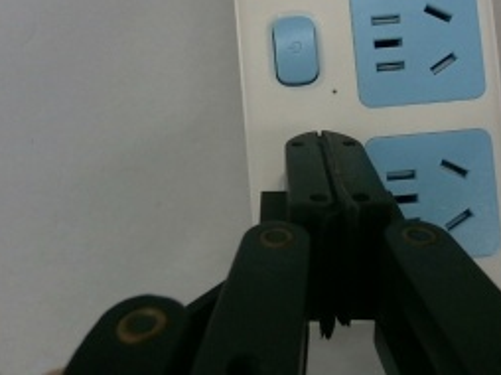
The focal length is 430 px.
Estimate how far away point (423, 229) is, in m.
0.074
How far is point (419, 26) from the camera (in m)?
0.117
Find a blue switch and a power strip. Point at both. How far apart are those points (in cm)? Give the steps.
Blue switch: pixel (294, 50), depth ≈ 11.6 cm
Power strip: pixel (379, 50), depth ≈ 11.7 cm
Gap in the image plane ≈ 2.3 cm
Depth gap = 11.7 - 11.6 = 0.1 cm
Distance = sqrt(gap in the image plane^2 + depth gap^2) = sqrt(2.3^2 + 0.1^2) = 2.3 cm
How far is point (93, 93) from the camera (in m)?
0.147
